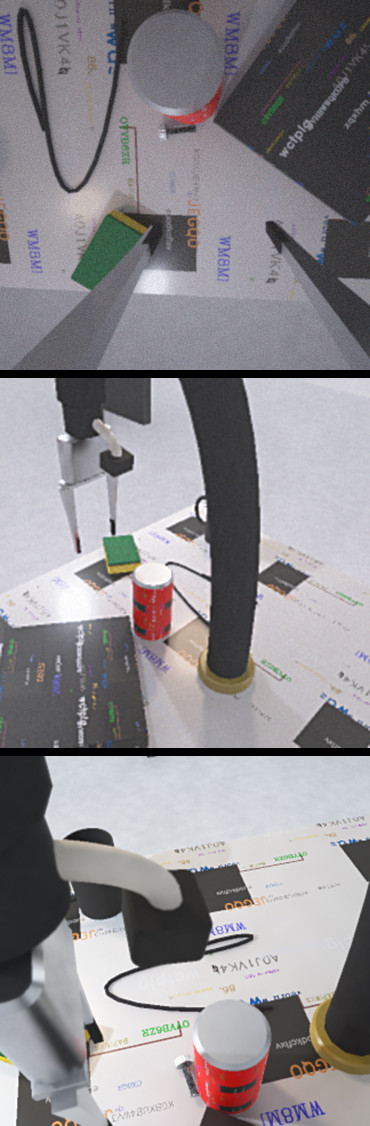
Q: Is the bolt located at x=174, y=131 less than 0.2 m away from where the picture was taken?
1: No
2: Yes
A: 1
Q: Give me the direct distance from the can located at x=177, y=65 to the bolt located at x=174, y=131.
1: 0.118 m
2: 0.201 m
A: 1
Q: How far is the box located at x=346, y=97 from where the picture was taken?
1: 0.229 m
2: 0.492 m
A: 1
